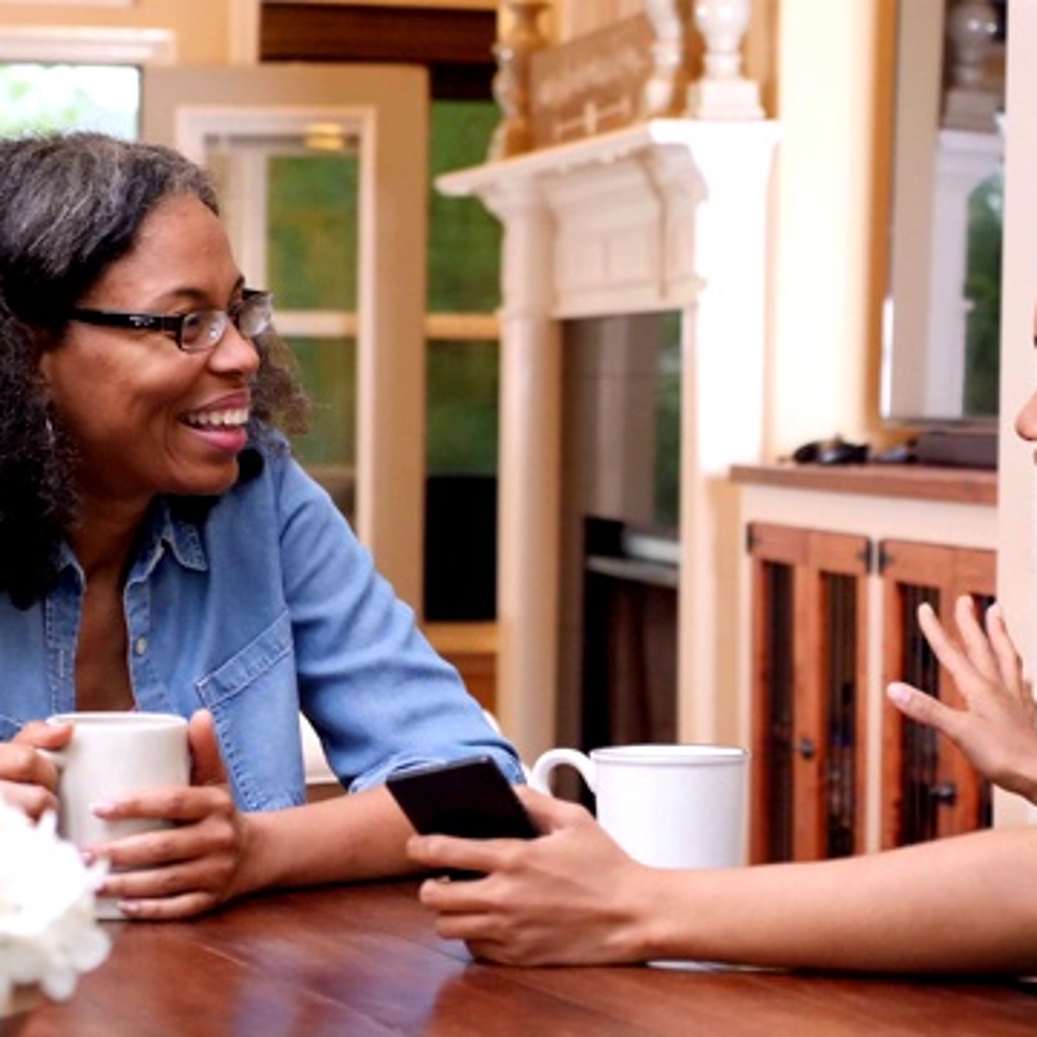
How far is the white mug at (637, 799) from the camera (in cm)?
236.2
